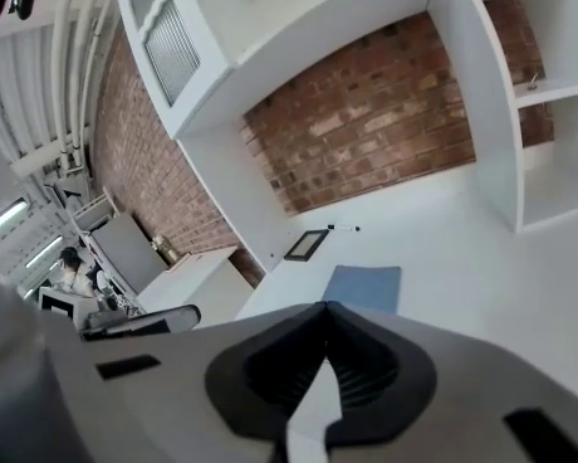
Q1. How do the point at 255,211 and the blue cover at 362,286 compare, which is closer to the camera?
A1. blue cover at 362,286

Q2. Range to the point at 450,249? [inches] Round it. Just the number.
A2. 13

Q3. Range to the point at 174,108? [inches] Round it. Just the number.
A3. 16

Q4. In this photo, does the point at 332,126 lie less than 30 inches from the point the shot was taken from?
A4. Yes.

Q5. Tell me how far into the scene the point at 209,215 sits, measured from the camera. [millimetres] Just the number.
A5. 1254

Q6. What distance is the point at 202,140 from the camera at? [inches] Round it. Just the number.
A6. 22

